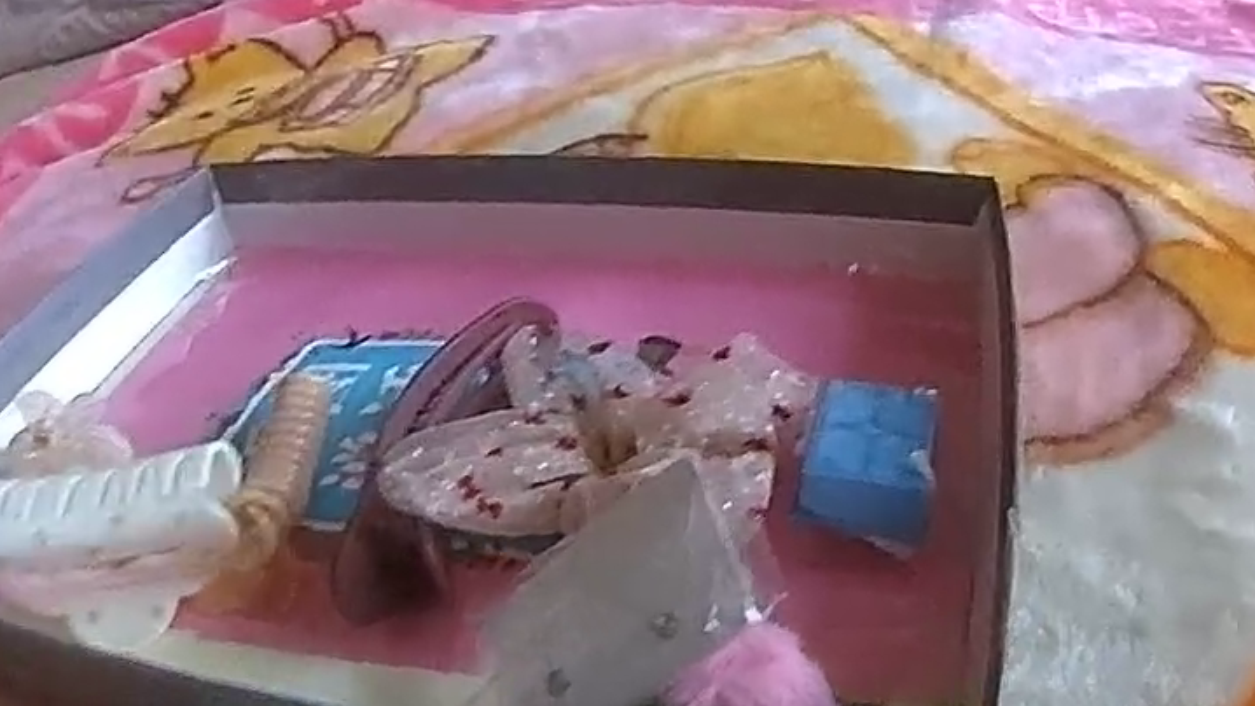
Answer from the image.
Q1. Getting the blue block at <862, 453> to the pale pink scrunchie means moving it which way on screen, right or left?
1) left
2) right
A1. 1

Q2. Robot gripper fingers open to 3 in: is the blue block at <862, 453> narrow enough to fit between them?
1) Yes
2) No
A2. 1

